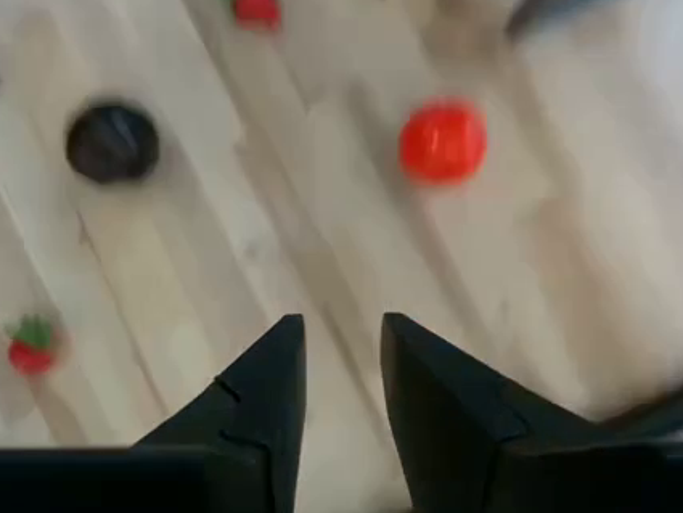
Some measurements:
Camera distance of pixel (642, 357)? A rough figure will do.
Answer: 364 millimeters.
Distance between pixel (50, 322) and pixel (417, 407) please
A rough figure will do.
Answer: 353 millimeters.
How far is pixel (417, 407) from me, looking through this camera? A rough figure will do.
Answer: 84 millimeters.
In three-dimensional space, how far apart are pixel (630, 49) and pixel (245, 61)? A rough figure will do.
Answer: 258 millimeters.
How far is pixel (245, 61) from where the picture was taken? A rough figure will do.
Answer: 356 millimeters.
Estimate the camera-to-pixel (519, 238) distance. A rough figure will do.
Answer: 362 millimeters.
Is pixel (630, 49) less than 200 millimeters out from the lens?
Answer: No.
